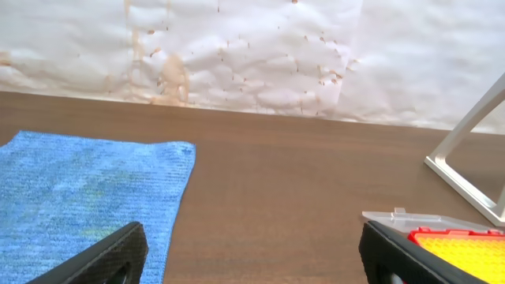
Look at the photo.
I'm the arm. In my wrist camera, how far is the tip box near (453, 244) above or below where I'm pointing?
Down 141 millimeters.
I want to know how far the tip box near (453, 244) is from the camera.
~267 millimeters.
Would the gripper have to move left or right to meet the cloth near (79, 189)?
Left.
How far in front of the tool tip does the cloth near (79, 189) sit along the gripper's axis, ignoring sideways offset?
~184 millimeters.
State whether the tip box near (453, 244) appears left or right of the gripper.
Right.
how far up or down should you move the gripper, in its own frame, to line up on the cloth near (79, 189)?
Down 128 millimeters.
